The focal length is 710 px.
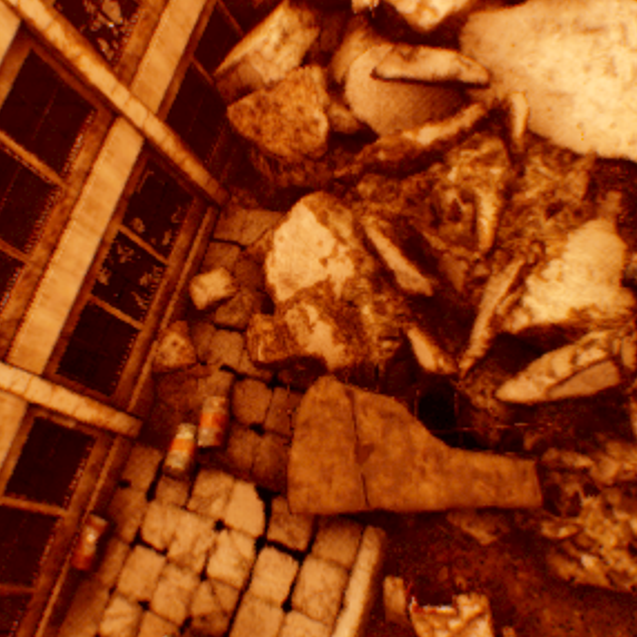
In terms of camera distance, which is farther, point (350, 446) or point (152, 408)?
point (152, 408)

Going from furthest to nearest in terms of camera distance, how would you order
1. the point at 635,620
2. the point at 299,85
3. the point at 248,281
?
the point at 248,281
the point at 299,85
the point at 635,620

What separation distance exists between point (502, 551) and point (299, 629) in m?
3.30

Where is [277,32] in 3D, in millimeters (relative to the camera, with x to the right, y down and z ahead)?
(-783, -5166, 12713)

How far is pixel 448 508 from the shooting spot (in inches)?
425

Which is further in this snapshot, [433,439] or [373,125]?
[373,125]

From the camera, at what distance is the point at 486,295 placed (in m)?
11.0

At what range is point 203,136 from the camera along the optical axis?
1543 cm

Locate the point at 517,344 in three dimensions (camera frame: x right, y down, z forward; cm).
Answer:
(296, 37, 1098)

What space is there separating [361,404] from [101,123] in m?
6.36

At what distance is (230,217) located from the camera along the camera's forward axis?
1453cm

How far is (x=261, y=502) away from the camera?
12.1m

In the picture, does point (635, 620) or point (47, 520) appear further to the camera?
point (47, 520)

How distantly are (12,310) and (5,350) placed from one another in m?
0.64

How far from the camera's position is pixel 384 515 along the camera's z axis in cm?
1142

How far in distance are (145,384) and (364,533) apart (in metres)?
5.20

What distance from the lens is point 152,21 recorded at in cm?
1236

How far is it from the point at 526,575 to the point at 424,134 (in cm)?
707

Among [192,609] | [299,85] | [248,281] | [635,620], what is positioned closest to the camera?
[635,620]

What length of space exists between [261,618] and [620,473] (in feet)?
19.1

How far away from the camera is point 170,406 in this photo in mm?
13733

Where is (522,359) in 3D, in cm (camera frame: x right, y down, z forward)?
(300, 60, 1089)

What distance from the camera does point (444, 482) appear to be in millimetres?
10445
